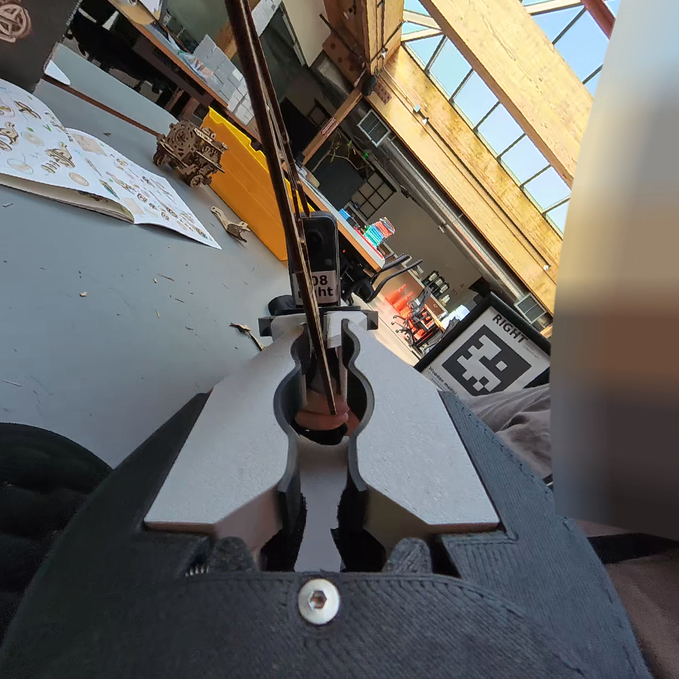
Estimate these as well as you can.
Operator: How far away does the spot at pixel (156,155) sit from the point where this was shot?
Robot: The range from the camera to the spot at pixel (156,155) is 531 mm.
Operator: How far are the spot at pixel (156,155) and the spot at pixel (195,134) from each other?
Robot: distance from the spot at pixel (156,155) to the spot at pixel (195,134) is roughly 65 mm
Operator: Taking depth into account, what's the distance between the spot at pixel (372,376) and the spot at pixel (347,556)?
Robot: The real-world distance between the spot at pixel (372,376) and the spot at pixel (347,556) is approximately 199 mm.
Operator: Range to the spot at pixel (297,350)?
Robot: The spot at pixel (297,350) has a depth from the camera of 116 mm.
